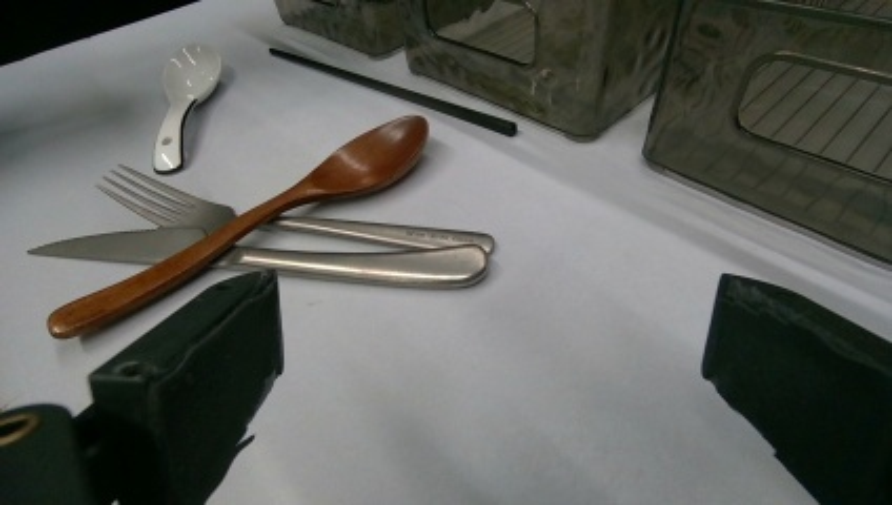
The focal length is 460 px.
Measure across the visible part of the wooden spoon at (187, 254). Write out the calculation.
Actual size ≈ 17.8 cm
Edges: (46, 325), (428, 134)
Size in pixels = √((428 - 46)² + (325 - 134)²) = 427 px
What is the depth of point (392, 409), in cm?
14.9
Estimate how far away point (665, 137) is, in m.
0.199
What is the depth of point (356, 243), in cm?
20.3
